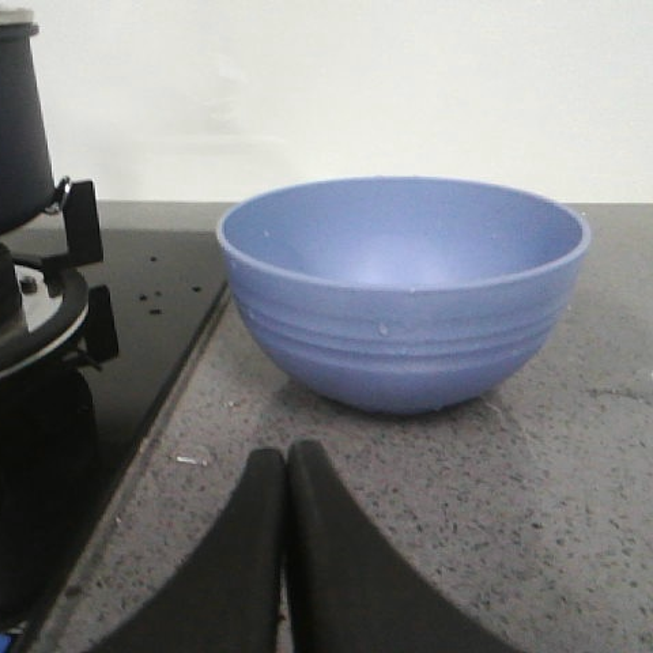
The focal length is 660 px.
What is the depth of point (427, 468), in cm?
24.6
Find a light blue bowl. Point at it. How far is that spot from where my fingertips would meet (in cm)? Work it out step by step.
Where the fingertips would meet: pixel (293, 493), depth ≈ 11.7 cm
Light blue bowl: pixel (400, 293), depth ≈ 21.2 cm
Ahead = object depth − fingertip depth = 21.2 − 11.7 = 9.5 cm
Right of the fingertips ≈ 3.5 cm
Down from the fingertips ≈ -3.8 cm
Straight-line distance = √(ahead² + right² + down²) = √(9.5² + 3.5² + (-3.8)²) = 10.8 cm
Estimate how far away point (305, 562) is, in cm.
8.0
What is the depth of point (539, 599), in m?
0.193
